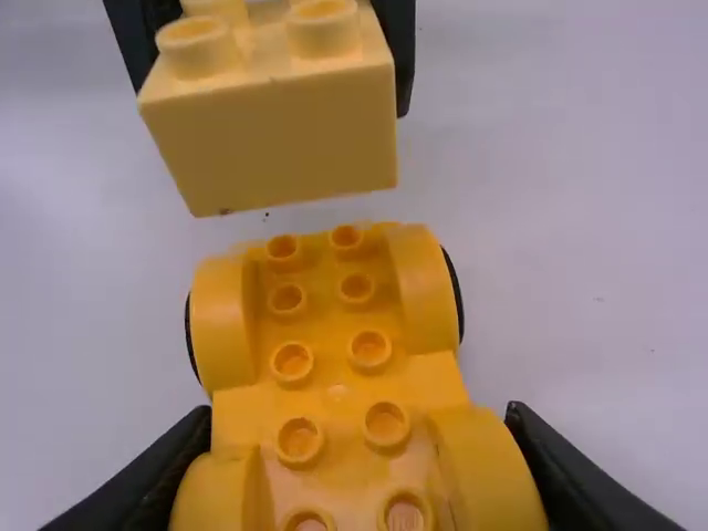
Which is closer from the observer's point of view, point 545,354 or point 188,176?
point 188,176

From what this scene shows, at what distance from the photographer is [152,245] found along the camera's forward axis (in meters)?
0.150

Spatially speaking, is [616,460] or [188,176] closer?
[188,176]

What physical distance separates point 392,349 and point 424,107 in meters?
0.141

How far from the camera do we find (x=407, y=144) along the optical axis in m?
0.178

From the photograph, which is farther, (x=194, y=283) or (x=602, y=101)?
(x=602, y=101)

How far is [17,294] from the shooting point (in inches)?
5.47

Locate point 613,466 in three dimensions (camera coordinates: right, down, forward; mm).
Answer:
(58, 44, 96)

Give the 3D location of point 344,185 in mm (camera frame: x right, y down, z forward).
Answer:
(-2, -13, 66)

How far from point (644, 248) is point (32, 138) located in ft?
0.841

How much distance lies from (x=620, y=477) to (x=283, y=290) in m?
0.085

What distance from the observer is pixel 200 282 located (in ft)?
0.303

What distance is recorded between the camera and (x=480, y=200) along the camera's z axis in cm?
15.4

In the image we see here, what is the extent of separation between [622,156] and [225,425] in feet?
0.553

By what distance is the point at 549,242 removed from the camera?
139 mm

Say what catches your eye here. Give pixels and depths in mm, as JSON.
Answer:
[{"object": "yellow chassis", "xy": [337, 377], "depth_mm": 87}]

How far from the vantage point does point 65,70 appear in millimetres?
247

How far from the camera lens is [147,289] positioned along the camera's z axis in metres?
0.137
